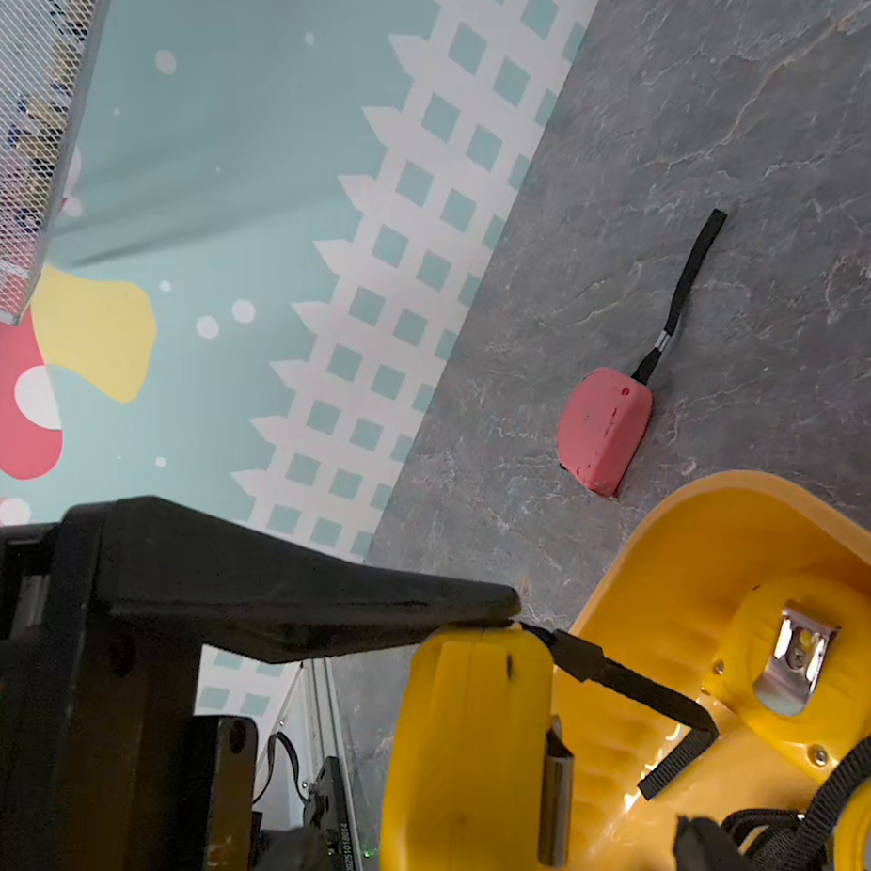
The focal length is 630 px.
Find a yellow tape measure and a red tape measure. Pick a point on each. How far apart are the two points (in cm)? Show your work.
Yellow tape measure: at (453, 752), depth ≈ 11.0 cm
Red tape measure: at (604, 436), depth ≈ 33.8 cm
Offset across the image ≈ 10.1 cm
Depth offset = 33.8 − 11.0 = 22.8 cm
Straight-line distance = √(offset across the image² + depth offset²) = √(10.1² + 22.8²) = 24.9 cm
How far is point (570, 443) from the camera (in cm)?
36.3
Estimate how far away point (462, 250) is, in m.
0.652
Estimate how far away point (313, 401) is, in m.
0.664
